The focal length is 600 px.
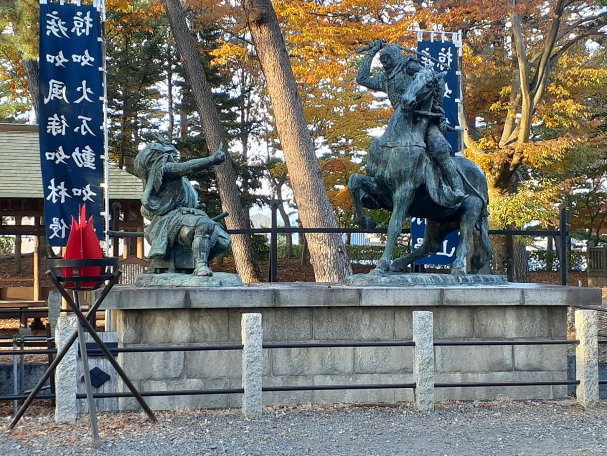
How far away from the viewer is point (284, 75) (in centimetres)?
1102

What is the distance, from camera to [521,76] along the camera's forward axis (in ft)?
43.3

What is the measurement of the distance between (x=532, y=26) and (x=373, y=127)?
5.14m

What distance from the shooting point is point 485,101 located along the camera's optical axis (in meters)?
17.5

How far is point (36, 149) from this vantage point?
1495 centimetres

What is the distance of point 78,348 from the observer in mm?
6062

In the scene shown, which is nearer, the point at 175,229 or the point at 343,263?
the point at 175,229

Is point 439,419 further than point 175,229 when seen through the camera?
No

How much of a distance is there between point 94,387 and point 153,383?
72 centimetres

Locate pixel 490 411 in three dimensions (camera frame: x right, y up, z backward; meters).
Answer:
(1.81, -1.77, -5.84)

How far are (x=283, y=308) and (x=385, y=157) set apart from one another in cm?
208

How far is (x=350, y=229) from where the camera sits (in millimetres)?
9477

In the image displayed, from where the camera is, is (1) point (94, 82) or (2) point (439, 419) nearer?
(2) point (439, 419)

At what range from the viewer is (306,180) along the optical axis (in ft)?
36.1

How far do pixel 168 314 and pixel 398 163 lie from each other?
2968 mm

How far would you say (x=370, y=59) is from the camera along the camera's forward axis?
7309 mm

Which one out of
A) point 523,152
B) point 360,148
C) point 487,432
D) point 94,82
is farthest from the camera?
point 360,148

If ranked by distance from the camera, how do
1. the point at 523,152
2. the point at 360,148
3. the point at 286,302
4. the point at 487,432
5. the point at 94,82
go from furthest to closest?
the point at 360,148 > the point at 523,152 > the point at 94,82 > the point at 286,302 > the point at 487,432

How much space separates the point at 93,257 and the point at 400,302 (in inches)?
124

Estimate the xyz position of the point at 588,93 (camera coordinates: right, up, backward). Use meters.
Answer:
(7.43, 3.49, -15.79)

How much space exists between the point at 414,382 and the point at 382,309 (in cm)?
91

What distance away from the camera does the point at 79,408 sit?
615 centimetres

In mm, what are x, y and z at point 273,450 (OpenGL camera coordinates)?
(-229, -1687, -4598)
